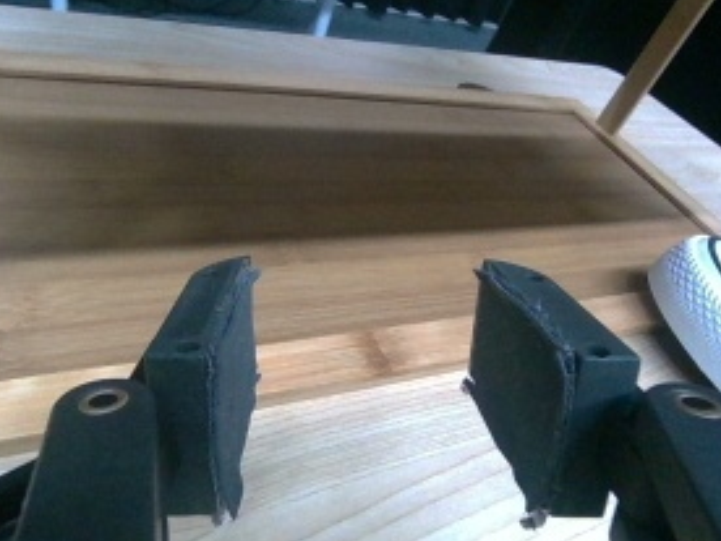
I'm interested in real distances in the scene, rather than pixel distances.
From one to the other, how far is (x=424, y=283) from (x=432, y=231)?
42 mm

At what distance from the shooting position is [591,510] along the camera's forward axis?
8.4cm

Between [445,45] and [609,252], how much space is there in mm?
2122

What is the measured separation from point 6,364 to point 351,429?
117 millimetres

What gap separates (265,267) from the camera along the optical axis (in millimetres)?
242

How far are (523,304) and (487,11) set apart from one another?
265.9 centimetres

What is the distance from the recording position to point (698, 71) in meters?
1.167

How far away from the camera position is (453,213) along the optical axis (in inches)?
12.60

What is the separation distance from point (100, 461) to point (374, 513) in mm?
141

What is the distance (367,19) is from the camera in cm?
222.6

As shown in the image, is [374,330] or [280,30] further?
[280,30]

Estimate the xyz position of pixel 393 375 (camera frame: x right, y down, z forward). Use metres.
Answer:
(0.012, 0.040, 0.217)

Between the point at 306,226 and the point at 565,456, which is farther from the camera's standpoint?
the point at 306,226

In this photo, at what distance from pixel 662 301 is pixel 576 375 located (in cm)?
24.3

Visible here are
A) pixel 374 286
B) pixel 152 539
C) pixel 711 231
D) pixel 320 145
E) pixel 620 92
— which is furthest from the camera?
pixel 620 92

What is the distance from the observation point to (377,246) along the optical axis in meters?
0.276

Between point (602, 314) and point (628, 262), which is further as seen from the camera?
point (628, 262)

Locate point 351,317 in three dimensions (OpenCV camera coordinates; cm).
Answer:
(-0.4, 2.0, 23.7)

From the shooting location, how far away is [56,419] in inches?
2.53

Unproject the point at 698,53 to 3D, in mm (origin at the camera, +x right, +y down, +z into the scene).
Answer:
(653, -420, 1166)

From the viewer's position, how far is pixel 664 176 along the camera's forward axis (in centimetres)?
44.0

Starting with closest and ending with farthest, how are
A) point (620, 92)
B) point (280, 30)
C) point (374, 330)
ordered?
point (374, 330) → point (620, 92) → point (280, 30)

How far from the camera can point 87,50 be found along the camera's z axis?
13.07 inches
